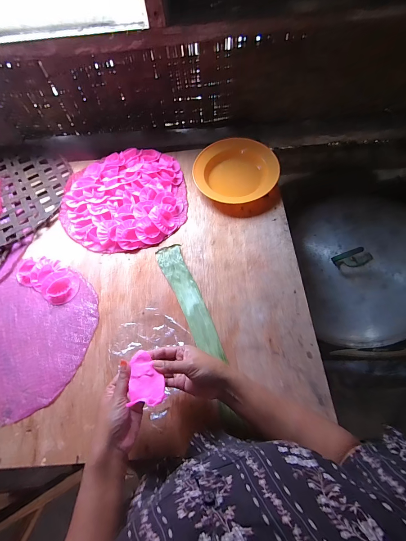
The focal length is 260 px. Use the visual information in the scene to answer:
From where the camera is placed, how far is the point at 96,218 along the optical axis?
2.115 feet

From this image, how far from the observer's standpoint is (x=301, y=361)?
48.8 centimetres

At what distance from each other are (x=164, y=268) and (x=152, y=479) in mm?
382

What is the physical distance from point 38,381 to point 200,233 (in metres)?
0.461

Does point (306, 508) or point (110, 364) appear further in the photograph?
point (110, 364)

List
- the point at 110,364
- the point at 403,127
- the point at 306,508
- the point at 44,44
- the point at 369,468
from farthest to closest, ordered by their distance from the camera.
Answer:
1. the point at 403,127
2. the point at 44,44
3. the point at 110,364
4. the point at 369,468
5. the point at 306,508

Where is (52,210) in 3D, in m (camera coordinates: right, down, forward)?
(-0.391, -0.155, 0.670)

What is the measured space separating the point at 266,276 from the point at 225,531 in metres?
0.427

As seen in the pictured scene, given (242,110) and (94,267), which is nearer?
(94,267)

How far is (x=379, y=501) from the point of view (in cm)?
21.6

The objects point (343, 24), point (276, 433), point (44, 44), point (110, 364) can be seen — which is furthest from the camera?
point (343, 24)

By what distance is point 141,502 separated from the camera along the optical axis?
0.346m

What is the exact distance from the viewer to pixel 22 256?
0.623m

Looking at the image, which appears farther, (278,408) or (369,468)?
(278,408)

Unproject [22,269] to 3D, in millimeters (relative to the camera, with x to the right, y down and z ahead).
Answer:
(-419, -3, 598)

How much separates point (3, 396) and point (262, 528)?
1.661ft

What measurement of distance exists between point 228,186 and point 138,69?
0.407 m

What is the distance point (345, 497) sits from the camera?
23.3cm

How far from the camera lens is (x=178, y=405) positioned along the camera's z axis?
0.470m

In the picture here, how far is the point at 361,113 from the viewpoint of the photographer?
2.964 ft

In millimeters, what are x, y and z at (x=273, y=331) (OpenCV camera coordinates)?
(144, 123, 521)

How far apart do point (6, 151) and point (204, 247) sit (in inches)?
28.35

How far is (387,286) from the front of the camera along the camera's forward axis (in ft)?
2.124
